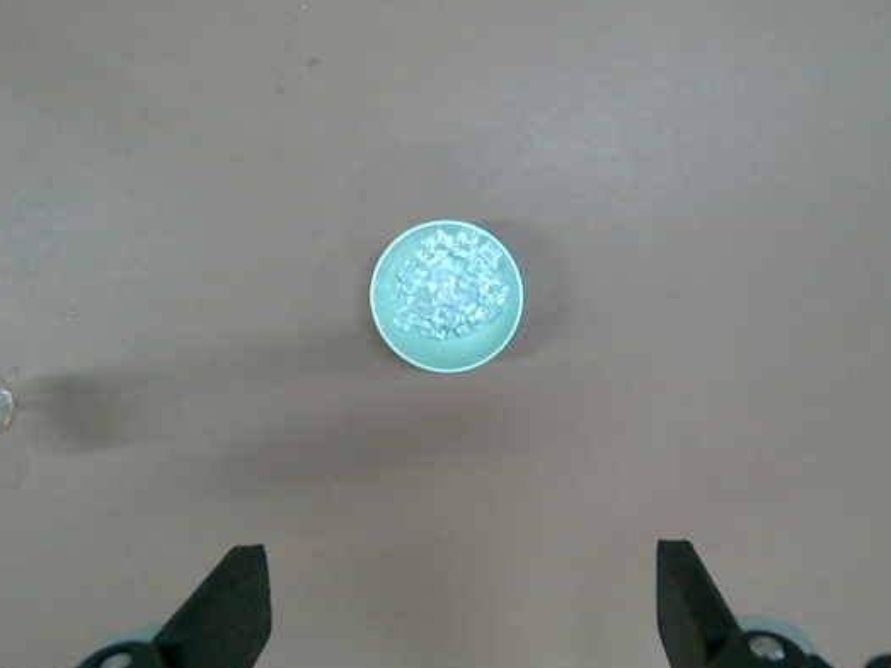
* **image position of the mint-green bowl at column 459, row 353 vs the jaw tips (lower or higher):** higher
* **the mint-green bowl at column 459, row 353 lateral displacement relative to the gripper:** left: 3 cm
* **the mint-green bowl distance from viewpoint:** 61 cm
